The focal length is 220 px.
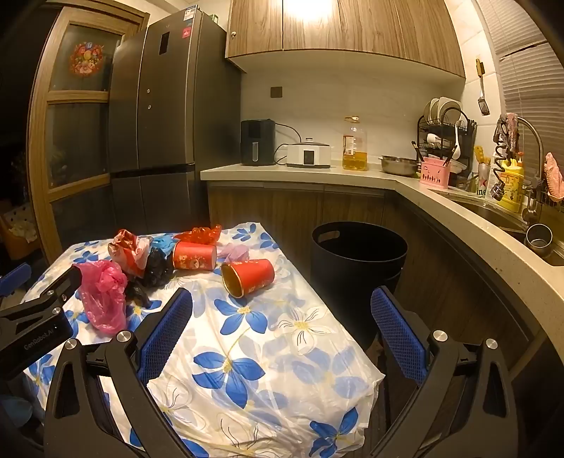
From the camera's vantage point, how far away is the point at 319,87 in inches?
50.56

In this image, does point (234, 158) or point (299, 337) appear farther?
point (234, 158)

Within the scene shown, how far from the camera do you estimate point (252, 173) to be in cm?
102.4

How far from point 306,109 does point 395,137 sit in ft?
2.185

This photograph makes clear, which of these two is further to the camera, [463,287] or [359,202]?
[359,202]

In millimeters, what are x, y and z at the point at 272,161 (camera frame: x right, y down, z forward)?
(-51, -442, 1356)

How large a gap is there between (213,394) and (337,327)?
21.2cm

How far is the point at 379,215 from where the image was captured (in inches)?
38.45

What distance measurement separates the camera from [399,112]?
3.992 ft

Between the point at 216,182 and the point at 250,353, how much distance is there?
3.184 ft

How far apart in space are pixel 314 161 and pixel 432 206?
0.780m

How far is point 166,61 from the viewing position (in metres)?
0.760

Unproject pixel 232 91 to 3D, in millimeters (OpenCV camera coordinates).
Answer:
(-329, -958, 1259)

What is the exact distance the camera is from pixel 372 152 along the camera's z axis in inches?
53.89

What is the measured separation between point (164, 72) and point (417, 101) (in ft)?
5.398

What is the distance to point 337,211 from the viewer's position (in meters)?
1.018

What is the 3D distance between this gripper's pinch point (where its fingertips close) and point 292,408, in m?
0.194

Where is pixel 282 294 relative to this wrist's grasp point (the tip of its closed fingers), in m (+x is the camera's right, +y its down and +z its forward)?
(0.003, 0.080, 0.257)

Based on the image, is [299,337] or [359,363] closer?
[359,363]

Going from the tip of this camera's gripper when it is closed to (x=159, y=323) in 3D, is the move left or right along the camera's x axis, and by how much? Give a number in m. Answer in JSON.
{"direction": "left", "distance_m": 0.053}

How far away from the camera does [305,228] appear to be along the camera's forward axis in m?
1.080

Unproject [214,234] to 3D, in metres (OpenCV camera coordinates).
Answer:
(-0.178, 0.009, 0.567)

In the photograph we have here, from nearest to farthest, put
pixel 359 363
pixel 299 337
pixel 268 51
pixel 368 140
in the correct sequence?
1. pixel 359 363
2. pixel 299 337
3. pixel 268 51
4. pixel 368 140

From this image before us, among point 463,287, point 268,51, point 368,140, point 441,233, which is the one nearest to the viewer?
point 463,287

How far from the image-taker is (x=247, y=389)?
0.222 metres

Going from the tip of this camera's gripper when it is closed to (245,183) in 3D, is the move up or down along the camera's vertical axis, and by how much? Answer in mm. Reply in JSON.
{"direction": "up", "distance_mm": 271}

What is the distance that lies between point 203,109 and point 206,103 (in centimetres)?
4.5
